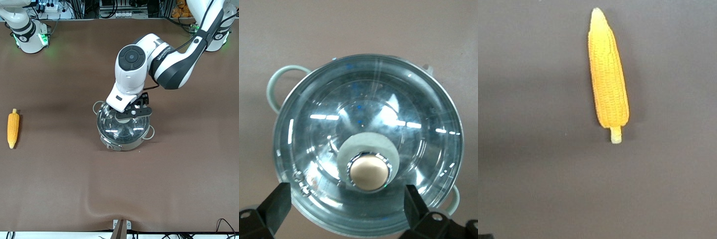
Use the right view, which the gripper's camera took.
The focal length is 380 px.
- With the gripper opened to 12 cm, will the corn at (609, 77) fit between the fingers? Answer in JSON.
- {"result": true}
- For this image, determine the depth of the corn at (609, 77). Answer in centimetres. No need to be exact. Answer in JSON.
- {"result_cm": 56}
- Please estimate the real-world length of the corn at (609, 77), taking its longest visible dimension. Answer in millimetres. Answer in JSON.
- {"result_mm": 209}
